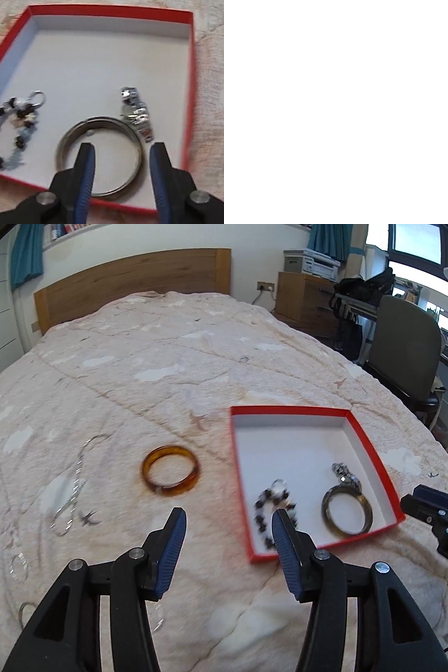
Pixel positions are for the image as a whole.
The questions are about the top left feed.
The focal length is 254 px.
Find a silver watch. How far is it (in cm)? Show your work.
Position in the image: (136, 113)
Endpoints: (122, 117), (148, 111)
Size in the image = √((148 − 122)² + (117 − 111)²) = 27 px
True size ≈ 2.4 cm
Distance = focal length × true size / size in the image = 254 × 2.4 / 27 = 22.6 cm
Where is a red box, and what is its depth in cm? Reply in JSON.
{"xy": [190, 70], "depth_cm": 23.2}
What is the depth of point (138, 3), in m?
0.330
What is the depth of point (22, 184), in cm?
16.6
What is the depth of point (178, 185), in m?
0.084
